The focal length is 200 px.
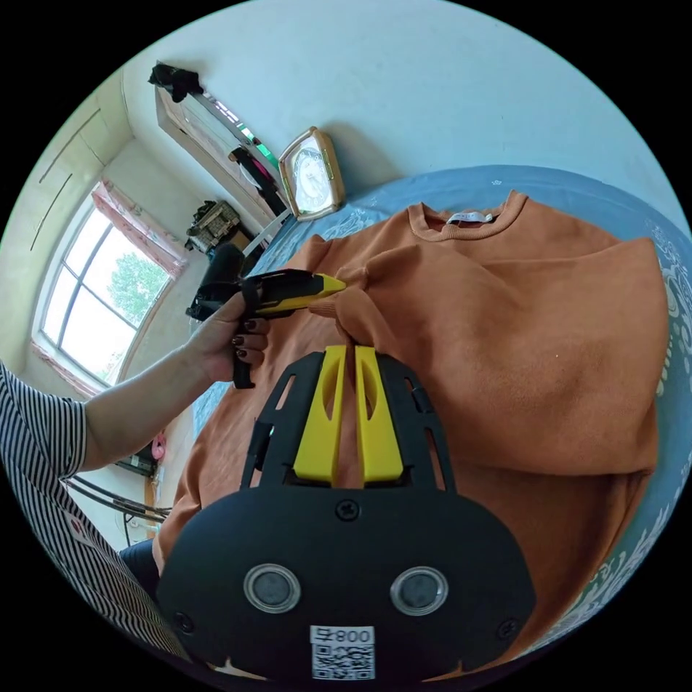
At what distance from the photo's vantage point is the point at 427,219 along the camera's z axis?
1.224 ft

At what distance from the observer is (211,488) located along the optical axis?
0.31 metres

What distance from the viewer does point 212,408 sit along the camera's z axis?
0.50 m

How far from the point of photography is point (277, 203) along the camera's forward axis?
1.20m

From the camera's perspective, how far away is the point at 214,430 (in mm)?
403

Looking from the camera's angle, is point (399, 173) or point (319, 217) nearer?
point (399, 173)

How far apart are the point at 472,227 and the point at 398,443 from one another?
39.4 cm

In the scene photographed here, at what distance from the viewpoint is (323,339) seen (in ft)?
1.18

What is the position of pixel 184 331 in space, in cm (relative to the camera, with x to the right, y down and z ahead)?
(-298.6, -30.4, 309.9)

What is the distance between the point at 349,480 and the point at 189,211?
4069 mm

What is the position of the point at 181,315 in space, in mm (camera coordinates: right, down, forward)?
(-2962, -583, 2959)

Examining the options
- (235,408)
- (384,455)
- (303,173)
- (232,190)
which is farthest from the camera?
(232,190)

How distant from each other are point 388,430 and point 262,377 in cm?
39.1

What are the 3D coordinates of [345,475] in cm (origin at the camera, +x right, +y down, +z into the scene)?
(-0.1, 14.0, 19.6)

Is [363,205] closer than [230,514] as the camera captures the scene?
No

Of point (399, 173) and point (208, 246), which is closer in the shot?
point (399, 173)

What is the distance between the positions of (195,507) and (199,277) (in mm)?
3746

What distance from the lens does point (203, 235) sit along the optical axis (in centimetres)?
198.5

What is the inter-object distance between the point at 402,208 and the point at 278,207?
1.14 meters

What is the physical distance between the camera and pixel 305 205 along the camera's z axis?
1.01 m

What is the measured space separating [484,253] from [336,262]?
33.3cm

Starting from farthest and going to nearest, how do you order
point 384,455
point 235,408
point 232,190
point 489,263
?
1. point 232,190
2. point 235,408
3. point 489,263
4. point 384,455

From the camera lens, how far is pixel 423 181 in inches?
20.52
